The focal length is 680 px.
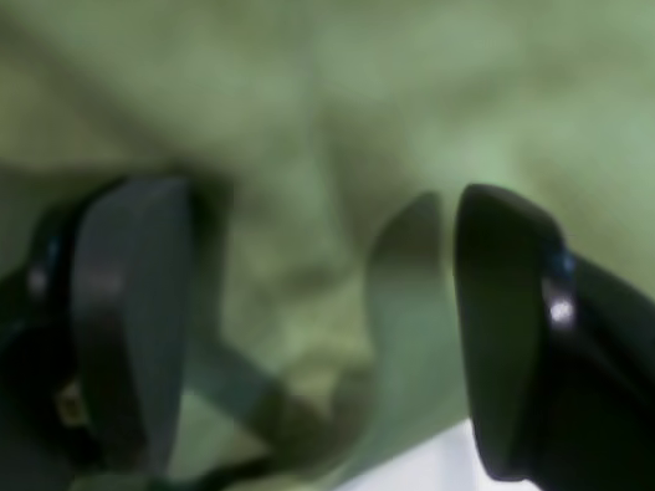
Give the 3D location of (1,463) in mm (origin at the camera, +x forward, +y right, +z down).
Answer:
(76, -37, 25)

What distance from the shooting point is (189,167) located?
0.114 metres

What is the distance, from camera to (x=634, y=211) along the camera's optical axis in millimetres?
126

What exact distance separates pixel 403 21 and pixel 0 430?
8.8 cm

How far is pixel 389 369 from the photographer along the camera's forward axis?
0.404 ft

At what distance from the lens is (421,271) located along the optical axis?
123 millimetres

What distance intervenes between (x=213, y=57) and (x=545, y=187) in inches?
2.45

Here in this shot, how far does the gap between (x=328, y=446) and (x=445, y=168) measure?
0.179 ft

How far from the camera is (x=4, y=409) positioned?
76 millimetres

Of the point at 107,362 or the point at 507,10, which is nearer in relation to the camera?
the point at 107,362

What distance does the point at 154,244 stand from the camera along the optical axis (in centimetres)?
9.5

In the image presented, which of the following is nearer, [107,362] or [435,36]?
[107,362]

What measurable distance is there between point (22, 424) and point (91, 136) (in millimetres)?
51

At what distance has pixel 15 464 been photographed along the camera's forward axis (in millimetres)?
79

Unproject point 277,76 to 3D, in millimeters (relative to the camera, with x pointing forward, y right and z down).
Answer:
(113, -8, -27)

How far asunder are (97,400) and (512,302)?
2.22 inches

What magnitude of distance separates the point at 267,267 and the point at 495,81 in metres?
0.052

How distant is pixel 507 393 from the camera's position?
0.092m

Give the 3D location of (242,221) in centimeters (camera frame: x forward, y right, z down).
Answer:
(11.8, -1.5, -0.4)

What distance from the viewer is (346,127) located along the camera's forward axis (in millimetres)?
118
